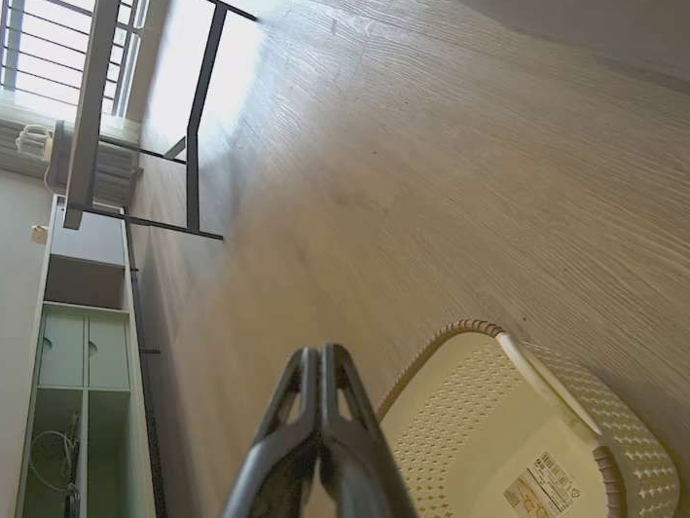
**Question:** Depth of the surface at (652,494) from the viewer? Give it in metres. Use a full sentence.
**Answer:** The surface at (652,494) appears at a camera distance of 0.354 metres.

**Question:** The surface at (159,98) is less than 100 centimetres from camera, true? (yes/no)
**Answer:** No.

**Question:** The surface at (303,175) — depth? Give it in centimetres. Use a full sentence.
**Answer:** Seen from the camera, the surface at (303,175) lies at a depth of 111.0 centimetres.

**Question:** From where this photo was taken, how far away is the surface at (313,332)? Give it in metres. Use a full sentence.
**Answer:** Measured from the camera, the surface at (313,332) is 0.960 metres away.

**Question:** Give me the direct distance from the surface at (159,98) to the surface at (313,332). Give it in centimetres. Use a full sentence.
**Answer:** The distance of the surface at (159,98) from the surface at (313,332) is about 255.6 centimetres.

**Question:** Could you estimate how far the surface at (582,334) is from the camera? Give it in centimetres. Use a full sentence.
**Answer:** The surface at (582,334) lies at roughly 50.1 centimetres from the camera.

